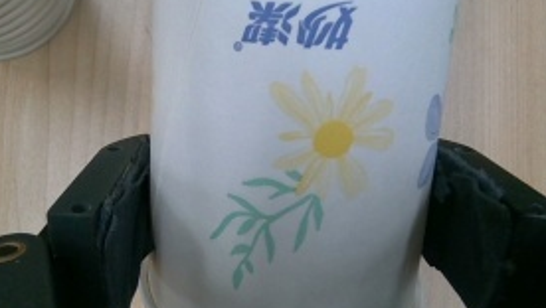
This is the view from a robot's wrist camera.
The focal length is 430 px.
camera range to pixel (x=256, y=87) ... 6.9 centimeters
camera range to pixel (x=109, y=8) ... 18.6 centimeters
camera range to pixel (x=343, y=68) ... 6.9 centimeters
camera range to pixel (x=182, y=20) ... 7.1 centimeters
camera range to pixel (x=84, y=153) ... 17.7 centimeters
